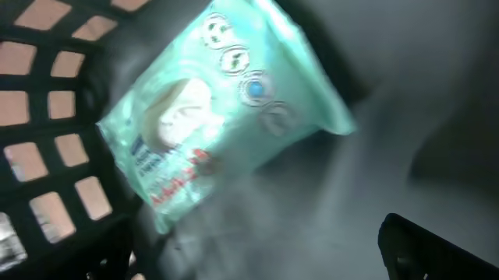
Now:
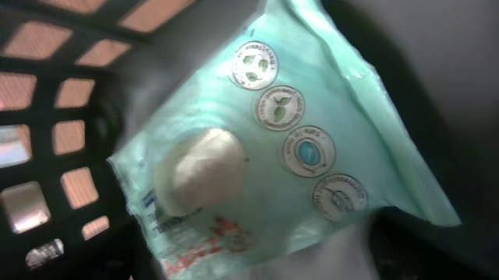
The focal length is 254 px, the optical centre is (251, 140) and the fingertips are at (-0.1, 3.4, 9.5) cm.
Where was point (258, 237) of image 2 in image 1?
[226, 160]
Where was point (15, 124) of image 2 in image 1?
[14, 90]
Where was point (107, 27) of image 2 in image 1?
[101, 3]
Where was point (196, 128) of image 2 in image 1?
[174, 80]
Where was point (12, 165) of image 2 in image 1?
[13, 126]
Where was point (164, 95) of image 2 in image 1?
[145, 65]
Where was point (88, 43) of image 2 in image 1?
[84, 17]
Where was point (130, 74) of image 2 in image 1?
[115, 50]
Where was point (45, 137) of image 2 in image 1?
[42, 102]
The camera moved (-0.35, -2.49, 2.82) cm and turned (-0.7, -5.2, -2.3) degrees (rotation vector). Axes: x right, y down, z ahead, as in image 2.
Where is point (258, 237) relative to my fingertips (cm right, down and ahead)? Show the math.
Same point in image 1: (226, 160)
Lens distortion: small
Corrected for the turn = (226, 160) rotated by (0.7, 5.2, 2.3) degrees = (248, 156)
Disparity in y = 156 - 237 = -81 px
Pixels from centre = 156 - 140 = 16 px
Depth = (focal length * move down - pixels from centre * move ahead) / disparity = (254 * (-2.49) - 16 * 2.82) / (-81) = (-632.46 - 45.12) / (-81) = -677.58 / (-81) = 8.4 cm
Right of the camera = (x - centre x) * depth / focal length = (258 - 251) * 8.4 / 254 = 0.2 cm
Down from the camera = (y - centre y) * depth / focal length = (237 - 140) * 8.4 / 254 = 3.2 cm
From the fingertips = (right, down, depth) - fingertips = (0.2, 3.2, 8.4) - (-0.1, 3.4, 9.5) = (0.3, -0.2, -1.1) cm
Would closing now pinch that exact spot? yes
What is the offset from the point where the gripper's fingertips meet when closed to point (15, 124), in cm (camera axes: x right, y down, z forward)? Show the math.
Same point in image 1: (14, 90)
Lens distortion: small
Corrected for the turn = (14, 90) rotated by (0.7, 5.2, 2.3) degrees = (55, 82)
Disparity in y = 82 - 124 = -42 px
Pixels from centre = 82 - 140 = -58 px
Depth = (focal length * move down - pixels from centre * move ahead) / disparity = (254 * (-2.49) - (-58) * 2.82) / (-42) = (-632.46 - (-163.56)) / (-42) = -468.9 / (-42) = 11.2 cm
Right of the camera: about -10.6 cm
Down from the camera: about -0.7 cm
From the fingertips = (right, down, depth) - fingertips = (-10.6, -0.7, 11.2) - (-0.1, 3.4, 9.5) = (-10.5, -4.1, 1.7) cm
Would closing now pinch that exact spot? no
